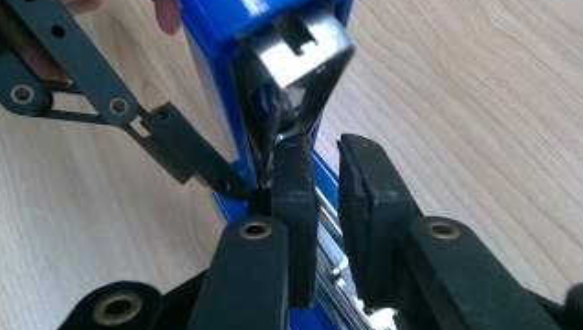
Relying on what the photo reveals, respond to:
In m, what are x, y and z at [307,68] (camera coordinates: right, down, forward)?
(0.003, -0.018, 0.075)

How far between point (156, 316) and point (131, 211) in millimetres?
138

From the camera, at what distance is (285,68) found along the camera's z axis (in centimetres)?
7.5

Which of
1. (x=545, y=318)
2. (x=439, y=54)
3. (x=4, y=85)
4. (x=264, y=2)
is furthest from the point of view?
(x=439, y=54)

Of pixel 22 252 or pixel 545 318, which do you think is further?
pixel 22 252

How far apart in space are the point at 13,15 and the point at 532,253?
0.20m

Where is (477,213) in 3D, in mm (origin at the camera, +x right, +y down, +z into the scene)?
(82, 21, 176)

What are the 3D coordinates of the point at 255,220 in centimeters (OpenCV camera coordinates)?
(-0.6, 1.0, 7.1)

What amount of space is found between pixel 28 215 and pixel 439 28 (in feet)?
0.74

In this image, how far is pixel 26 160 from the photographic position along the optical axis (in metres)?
0.19

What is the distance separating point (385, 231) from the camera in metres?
0.07

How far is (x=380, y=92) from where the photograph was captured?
20.0cm

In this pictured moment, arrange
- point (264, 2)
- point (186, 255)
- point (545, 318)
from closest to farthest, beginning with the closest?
point (545, 318), point (264, 2), point (186, 255)

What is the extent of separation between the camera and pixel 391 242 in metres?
0.08

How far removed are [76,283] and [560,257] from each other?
20.5 centimetres

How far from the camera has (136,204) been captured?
0.18 meters

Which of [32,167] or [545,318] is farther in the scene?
[32,167]

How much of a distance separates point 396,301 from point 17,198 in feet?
0.60

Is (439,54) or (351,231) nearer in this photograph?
(351,231)

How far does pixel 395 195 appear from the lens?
0.07m

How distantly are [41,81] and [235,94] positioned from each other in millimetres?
60

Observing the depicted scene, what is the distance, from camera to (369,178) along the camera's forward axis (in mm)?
80

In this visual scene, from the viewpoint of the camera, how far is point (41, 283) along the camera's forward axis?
17.1 cm
